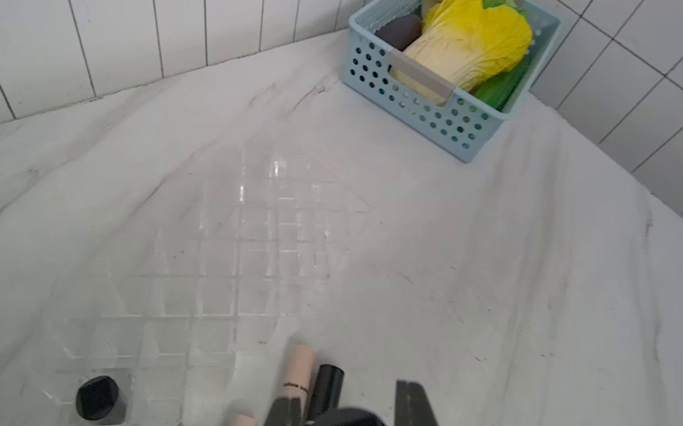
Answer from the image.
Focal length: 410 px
Q: Between the surface at (447, 64) and the surface at (194, 177), what's closest to the camera?
A: The surface at (194, 177)
Q: Estimate the distance between the camera and the surface at (439, 317).
A: 38.0 centimetres
Q: Which one is more distant from the lens: the surface at (572, 213) or the surface at (88, 182)?
A: The surface at (572, 213)
Q: Any idea how far the surface at (447, 64) is from the surface at (194, 177)?
A: 30.8 centimetres
Q: Out of the surface at (472, 67) and the surface at (62, 98), which one is the farther away?
A: The surface at (472, 67)
Q: The surface at (62, 98) from the surface at (572, 213), distance?
A: 57.7 centimetres
